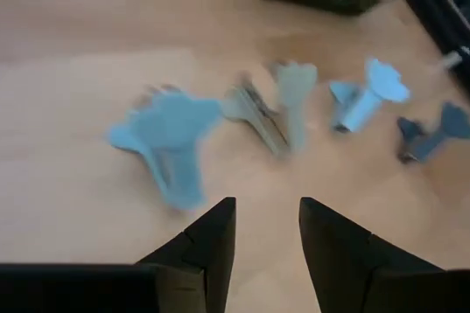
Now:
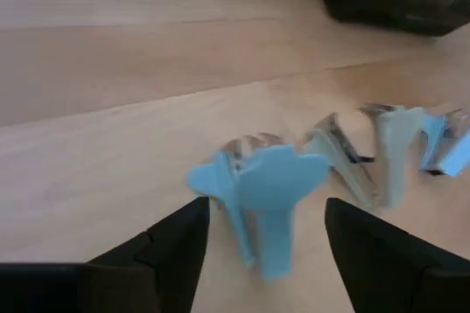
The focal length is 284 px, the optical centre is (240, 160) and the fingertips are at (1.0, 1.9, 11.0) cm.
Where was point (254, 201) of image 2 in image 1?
[154, 139]
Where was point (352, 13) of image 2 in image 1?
out of view
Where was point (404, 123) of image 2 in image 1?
[297, 76]
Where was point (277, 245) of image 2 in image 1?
[184, 175]
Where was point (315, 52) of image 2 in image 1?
[240, 23]
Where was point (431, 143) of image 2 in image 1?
[340, 105]
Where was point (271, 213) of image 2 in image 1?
[178, 151]
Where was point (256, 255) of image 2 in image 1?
[169, 187]
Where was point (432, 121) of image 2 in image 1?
[344, 88]
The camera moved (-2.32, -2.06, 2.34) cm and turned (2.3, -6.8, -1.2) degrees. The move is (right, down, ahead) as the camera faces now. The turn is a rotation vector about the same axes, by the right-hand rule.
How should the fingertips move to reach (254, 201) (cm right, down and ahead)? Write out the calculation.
Same point in image 1: (154, 139)
Lens distortion: small
Without the rotation = (154, 139) rotated by (-2.3, 6.8, 1.2) degrees = (190, 149)
Parallax in x = 190 - 254 = -64 px
Pixels from centre = 190 - 240 = -50 px
Depth = (focal length × move right - pixels from centre × move ahead) / parallax = (284 × (-2.32) - (-50) × 2.34) / (-64) = (-658.88 - (-117)) / (-64) = -541.88 / (-64) = 8.5 cm
Right of the camera = (x - centre x) × depth / focal length = (254 - 240) × 8.5 / 284 = 0.4 cm
Down from the camera = (y - centre y) × depth / focal length = (201 - 160) × 8.5 / 284 = 1.2 cm
Offset = (right, down, depth) - fingertips = (0.4, 1.2, 8.5) - (1.0, 1.9, 11.0) = (-0.6, -0.7, -2.5) cm
If I closed now, would that point be between the fingertips? maybe
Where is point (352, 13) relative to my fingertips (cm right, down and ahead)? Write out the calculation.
Same point in image 1: out of view, so can't triangulate
Estimated depth ≈ 21.0 cm
Right of the camera = (x - centre x) × depth / focal length = (352 - 240) × 21.0 / 284 = 8.3 cm
Down from the camera = (y - centre y) × depth / focal length = (13 - 160) × 21.0 / 284 = -10.9 cm
Offset = (right, down, depth) - fingertips = (8.3, -10.9, 21.0) - (1.0, 1.9, 11.0) = (7.3, -12.8, 10.0) cm
If I closed now, would that point be between the fingertips? no
